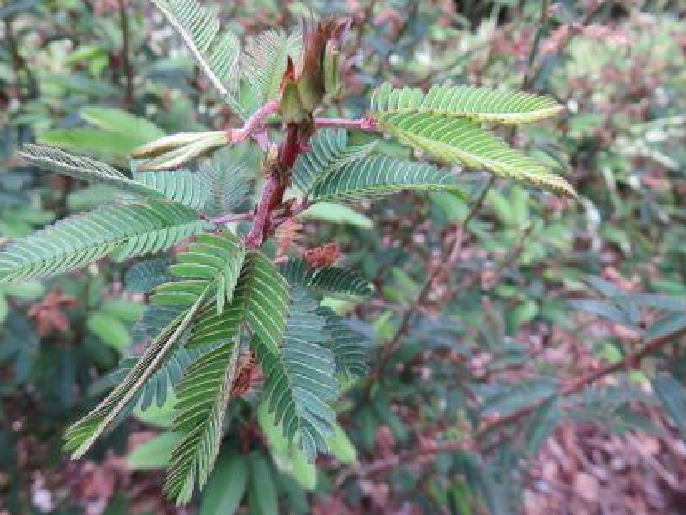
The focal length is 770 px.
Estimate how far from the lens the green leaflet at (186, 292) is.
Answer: Around 144 mm
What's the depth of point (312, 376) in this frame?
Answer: Around 151 mm
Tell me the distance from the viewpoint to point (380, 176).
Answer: Around 161 mm
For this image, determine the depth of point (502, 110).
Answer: Around 146 mm
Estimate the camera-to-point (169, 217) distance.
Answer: Around 156 mm
